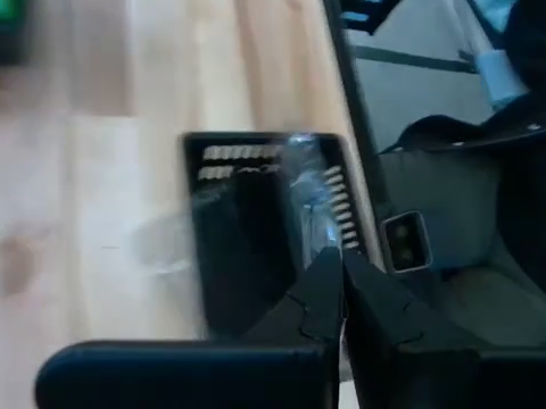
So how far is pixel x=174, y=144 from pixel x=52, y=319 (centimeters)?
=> Around 14.2 cm, point to point.
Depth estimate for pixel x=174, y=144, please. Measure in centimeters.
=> It's 29.0 cm away.
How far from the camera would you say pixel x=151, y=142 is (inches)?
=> Its depth is about 11.2 in.
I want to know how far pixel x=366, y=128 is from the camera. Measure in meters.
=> 0.365 m.
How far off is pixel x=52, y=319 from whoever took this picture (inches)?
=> Roughly 9.0 in.
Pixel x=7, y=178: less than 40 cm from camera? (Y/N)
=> Y.
